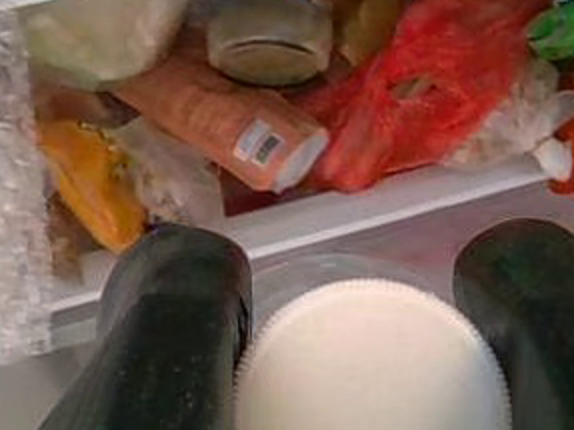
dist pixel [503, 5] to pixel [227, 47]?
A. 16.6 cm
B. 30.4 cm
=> A. 16.6 cm
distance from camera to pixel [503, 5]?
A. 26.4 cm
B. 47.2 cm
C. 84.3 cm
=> B. 47.2 cm
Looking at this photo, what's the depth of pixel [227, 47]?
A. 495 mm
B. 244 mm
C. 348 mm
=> A. 495 mm
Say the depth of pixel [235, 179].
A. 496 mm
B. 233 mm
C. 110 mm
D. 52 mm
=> A. 496 mm
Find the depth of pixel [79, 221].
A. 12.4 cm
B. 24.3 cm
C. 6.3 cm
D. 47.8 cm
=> D. 47.8 cm
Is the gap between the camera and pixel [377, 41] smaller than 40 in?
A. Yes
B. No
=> A. Yes
